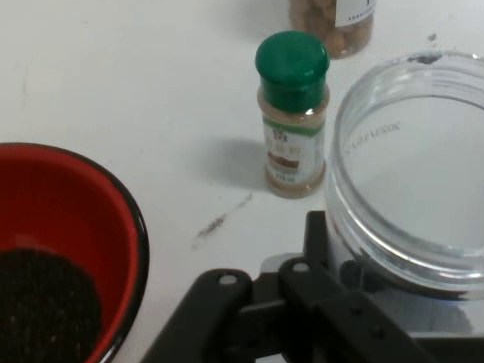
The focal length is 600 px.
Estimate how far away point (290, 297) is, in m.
0.136
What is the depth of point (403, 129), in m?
0.179
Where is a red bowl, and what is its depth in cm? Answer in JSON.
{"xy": [65, 207], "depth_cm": 32.0}
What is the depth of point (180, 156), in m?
0.383
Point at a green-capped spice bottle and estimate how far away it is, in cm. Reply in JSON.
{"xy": [292, 59], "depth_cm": 29.0}
